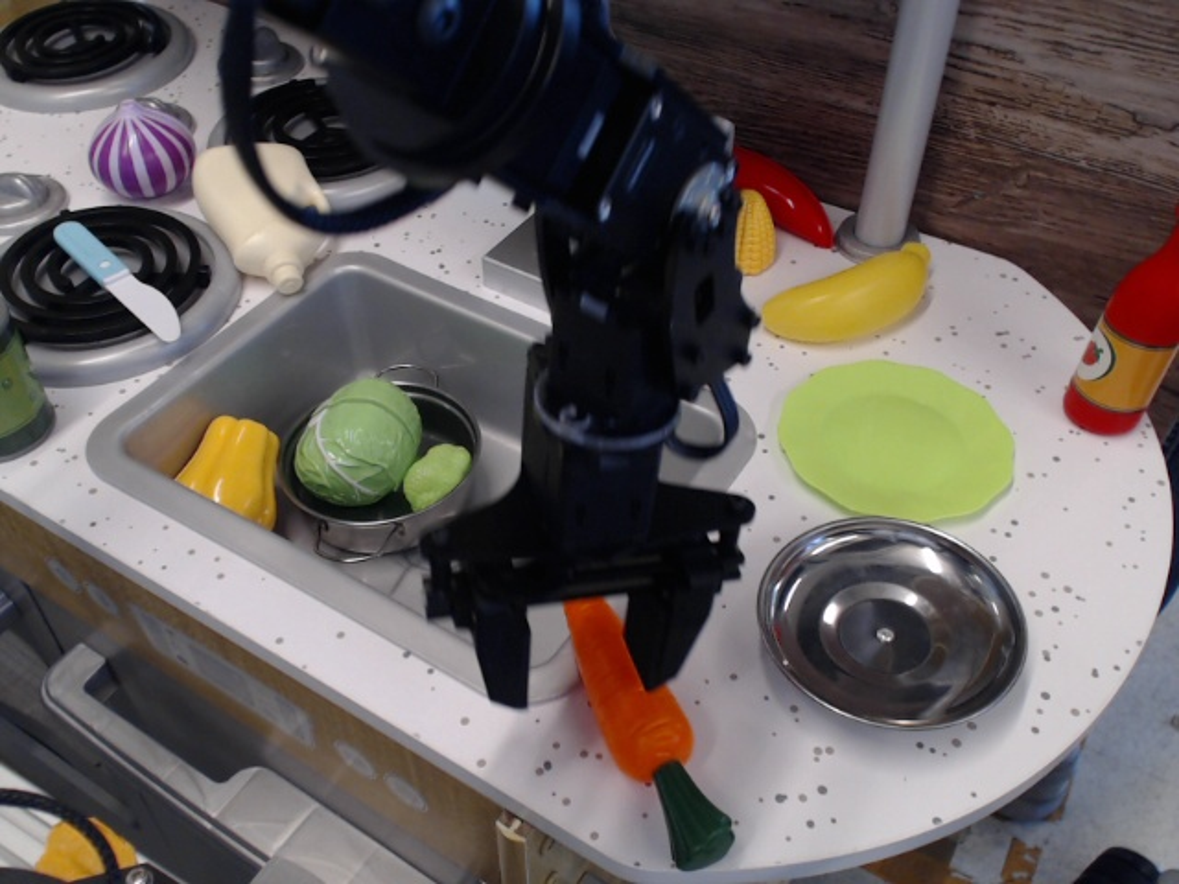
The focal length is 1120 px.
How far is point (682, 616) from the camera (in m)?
0.34
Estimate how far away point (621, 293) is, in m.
0.28
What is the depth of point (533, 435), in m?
0.33
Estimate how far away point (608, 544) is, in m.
0.32
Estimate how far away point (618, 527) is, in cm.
31.8
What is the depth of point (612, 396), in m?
0.28
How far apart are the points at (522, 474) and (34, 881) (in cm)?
16.5
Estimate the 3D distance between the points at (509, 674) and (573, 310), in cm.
12.2
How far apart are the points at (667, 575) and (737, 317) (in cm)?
9.0
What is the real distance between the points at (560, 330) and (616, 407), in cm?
2.4
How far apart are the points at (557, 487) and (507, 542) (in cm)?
2.5
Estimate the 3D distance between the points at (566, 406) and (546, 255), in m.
0.04
